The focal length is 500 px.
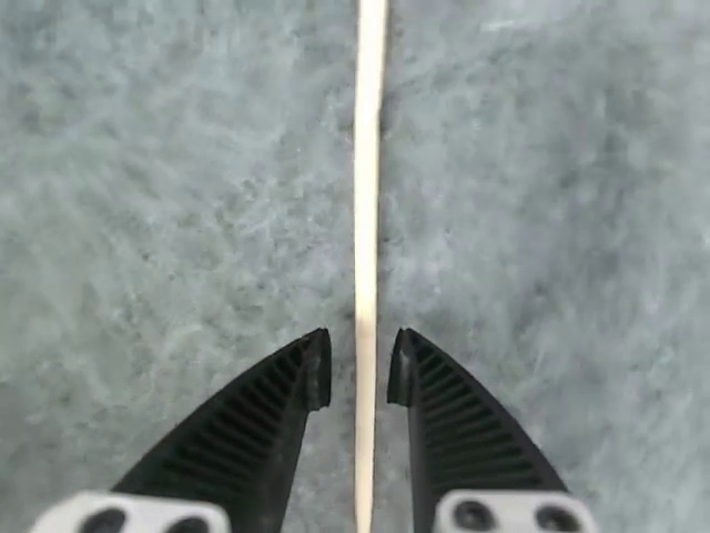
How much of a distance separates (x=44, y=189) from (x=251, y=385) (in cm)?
7.5

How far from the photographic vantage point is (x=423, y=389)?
0.108 m

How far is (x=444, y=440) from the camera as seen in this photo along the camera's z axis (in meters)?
0.094

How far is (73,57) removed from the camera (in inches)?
4.67

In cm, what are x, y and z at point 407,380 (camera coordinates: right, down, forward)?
(1.4, 2.7, 11.8)

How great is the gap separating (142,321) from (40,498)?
0.074m

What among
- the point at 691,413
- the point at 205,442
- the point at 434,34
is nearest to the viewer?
the point at 205,442

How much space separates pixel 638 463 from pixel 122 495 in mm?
203

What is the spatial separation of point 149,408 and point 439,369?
9.6 cm

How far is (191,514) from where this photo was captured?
73 millimetres

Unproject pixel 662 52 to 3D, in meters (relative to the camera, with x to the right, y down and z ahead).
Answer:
(0.088, -0.060, 0.141)

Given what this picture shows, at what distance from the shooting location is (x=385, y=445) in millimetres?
172

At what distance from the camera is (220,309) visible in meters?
0.149

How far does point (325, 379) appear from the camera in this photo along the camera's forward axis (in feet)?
0.417

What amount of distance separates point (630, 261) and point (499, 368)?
0.055 m

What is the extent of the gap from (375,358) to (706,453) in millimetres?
156

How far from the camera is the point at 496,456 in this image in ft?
0.293

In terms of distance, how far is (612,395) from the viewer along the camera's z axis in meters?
0.187

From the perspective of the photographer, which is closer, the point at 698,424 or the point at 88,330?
the point at 88,330

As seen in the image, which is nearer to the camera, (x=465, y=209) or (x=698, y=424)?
(x=465, y=209)

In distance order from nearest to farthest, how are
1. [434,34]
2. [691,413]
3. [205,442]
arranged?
[205,442] < [434,34] < [691,413]

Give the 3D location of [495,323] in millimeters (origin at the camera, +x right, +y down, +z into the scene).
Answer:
(48, 19, 166)
